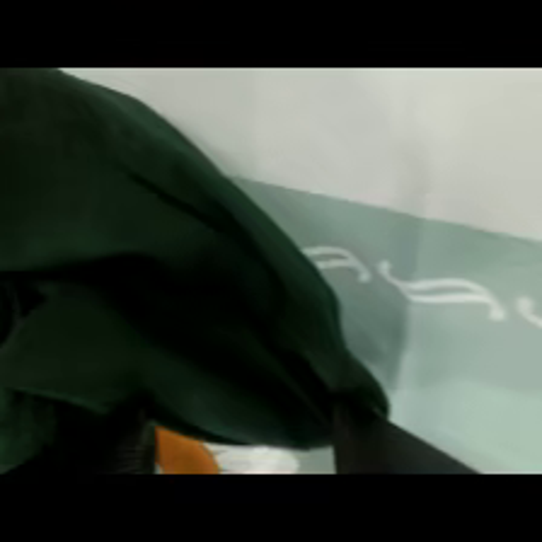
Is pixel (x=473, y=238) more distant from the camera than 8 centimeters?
yes
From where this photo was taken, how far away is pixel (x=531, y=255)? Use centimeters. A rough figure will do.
13
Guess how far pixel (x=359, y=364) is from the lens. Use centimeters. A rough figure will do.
17
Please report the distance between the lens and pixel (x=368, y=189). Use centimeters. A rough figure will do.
14
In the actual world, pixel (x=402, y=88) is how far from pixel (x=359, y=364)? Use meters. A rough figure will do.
0.08
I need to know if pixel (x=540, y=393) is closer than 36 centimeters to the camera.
yes
